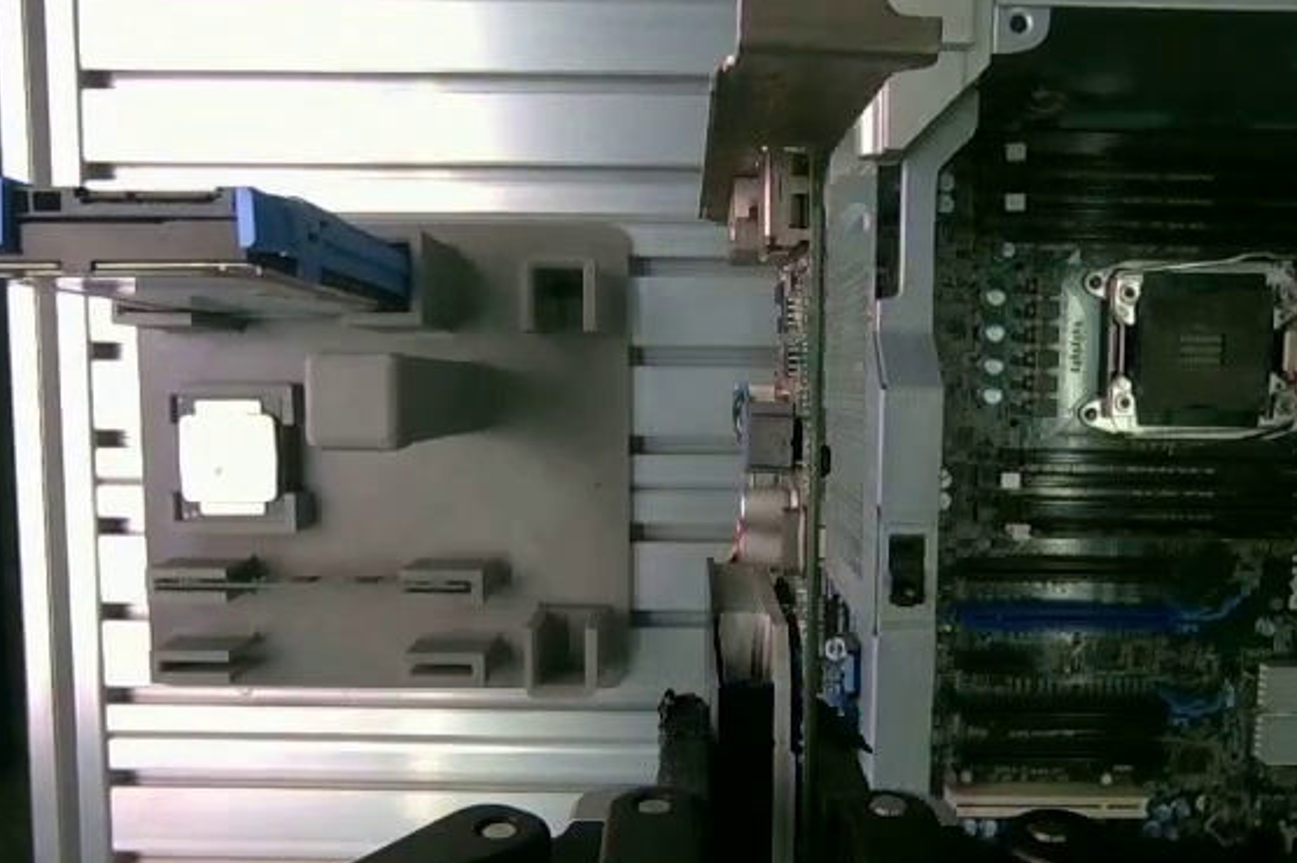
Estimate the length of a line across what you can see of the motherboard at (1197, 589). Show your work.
Actual size ≈ 31.0 cm
Endpoints: (1196, 838), (1199, 133)
Size in pixels = √((1199 − 1196)² + (838 − 133)²) = 705 px
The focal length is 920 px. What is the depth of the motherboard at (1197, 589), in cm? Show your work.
Distance = focal length × actual size / size in pixels = 920 × 31.0 / 705 = 40.5 cm
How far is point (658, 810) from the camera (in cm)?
10.6
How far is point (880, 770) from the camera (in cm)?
25.2
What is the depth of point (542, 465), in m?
0.41
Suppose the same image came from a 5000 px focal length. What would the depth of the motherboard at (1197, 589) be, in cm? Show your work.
Distance = focal length × actual size / size in pixels = 5000 × 31.0 / 705 = 219.9 cm
